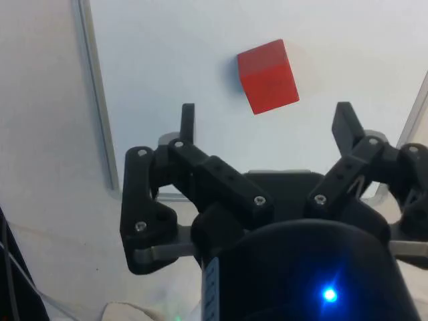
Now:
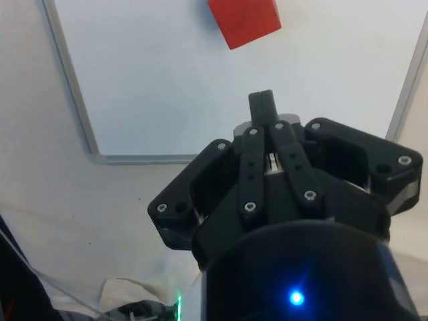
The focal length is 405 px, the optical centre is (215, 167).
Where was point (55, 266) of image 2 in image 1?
[60, 289]
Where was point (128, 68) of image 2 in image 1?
[156, 118]
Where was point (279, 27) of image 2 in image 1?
[298, 99]
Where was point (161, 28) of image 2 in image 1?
[191, 87]
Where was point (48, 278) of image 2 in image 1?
[52, 300]
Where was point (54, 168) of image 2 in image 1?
[75, 199]
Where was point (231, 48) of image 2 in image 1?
[255, 113]
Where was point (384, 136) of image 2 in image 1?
[378, 187]
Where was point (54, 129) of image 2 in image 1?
[80, 166]
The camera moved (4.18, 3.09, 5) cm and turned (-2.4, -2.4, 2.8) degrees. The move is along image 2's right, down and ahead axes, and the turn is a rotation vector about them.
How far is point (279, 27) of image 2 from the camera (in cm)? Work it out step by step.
In image 1: (298, 99)
Lens distortion: small
Corrected for the turn = (298, 99) rotated by (2.4, 2.4, -2.8) degrees = (313, 76)
Shift in y = 76 − 27 = 49 px
Pixels from centre = 76 − 167 = -91 px
Depth = (focal length × move down − pixels from centre × move ahead) ÷ shift = (405 × 3.09 − (-91) × 5) ÷ 49 = (1251.45 − (-455)) ÷ 49 = 1706.45 ÷ 49 = 34.8 cm
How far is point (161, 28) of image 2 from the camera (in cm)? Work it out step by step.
In image 1: (191, 87)
Lens distortion: small
Corrected for the turn = (191, 87) rotated by (2.4, 2.4, -2.8) degrees = (204, 70)
Shift in x = 204 − 161 = 43 px
Pixels from centre = 204 − 215 = -11 px
Depth = (focal length × move right − pixels from centre × move ahead) ÷ shift = (405 × 4.18 − (-11) × 5) ÷ 43 = (1692.9 − (-55)) ÷ 43 = 1747.9 ÷ 43 = 40.6 cm
